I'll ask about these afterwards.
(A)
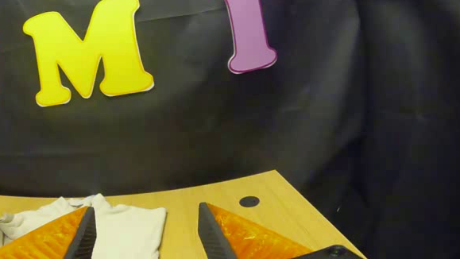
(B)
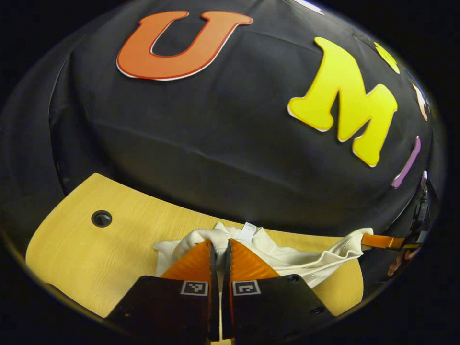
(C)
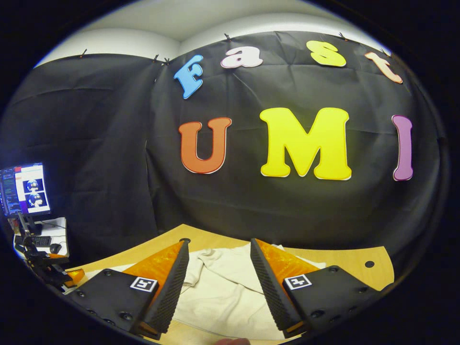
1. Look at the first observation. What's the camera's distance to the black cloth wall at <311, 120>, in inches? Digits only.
32.5
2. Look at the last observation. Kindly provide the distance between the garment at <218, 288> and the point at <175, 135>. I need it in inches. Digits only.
33.6
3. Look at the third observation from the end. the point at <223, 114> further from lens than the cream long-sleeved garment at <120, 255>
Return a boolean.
true
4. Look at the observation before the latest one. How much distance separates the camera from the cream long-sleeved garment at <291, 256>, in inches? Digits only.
12.9
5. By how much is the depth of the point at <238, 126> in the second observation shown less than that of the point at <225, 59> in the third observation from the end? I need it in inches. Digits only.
16.4
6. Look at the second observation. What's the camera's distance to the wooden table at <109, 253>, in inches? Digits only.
7.3
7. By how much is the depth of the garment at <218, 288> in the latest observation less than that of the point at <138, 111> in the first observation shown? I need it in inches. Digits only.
12.7
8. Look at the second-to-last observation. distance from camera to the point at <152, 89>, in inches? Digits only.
9.5
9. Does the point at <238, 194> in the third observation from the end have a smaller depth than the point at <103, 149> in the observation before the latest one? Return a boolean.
false
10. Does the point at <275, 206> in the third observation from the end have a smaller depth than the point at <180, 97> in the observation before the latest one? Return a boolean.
false
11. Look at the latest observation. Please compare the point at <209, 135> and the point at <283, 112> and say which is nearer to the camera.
point at <283, 112>
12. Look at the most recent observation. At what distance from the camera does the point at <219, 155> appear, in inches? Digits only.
27.8
